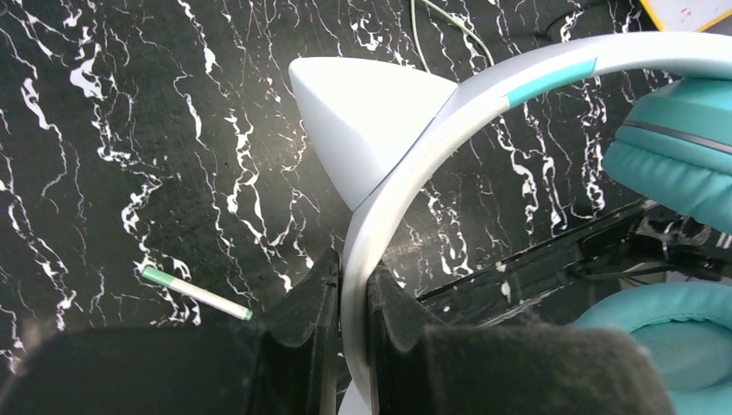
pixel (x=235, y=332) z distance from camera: 3.5 cm
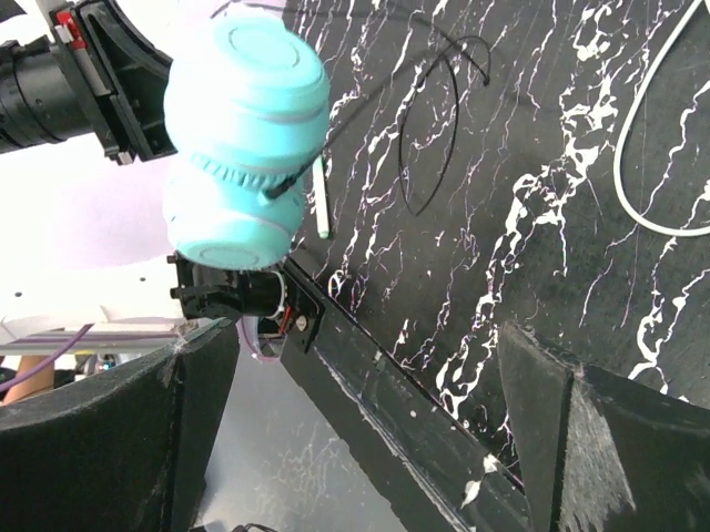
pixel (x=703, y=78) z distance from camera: 28.5 cm
